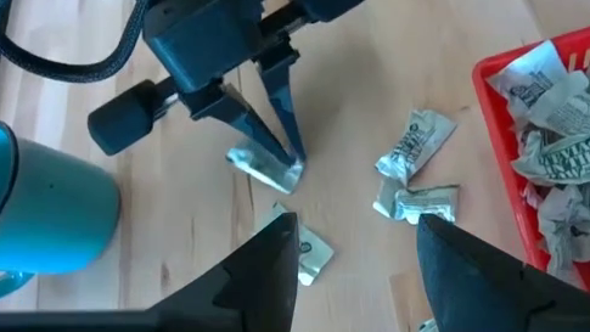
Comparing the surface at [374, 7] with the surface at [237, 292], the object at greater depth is the surface at [374, 7].
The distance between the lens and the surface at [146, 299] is 31 cm.
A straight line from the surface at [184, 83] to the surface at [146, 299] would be 19 cm long.
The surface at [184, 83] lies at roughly 20 cm from the camera.
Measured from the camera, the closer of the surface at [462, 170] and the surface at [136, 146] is the surface at [462, 170].
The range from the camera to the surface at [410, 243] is 24 cm.
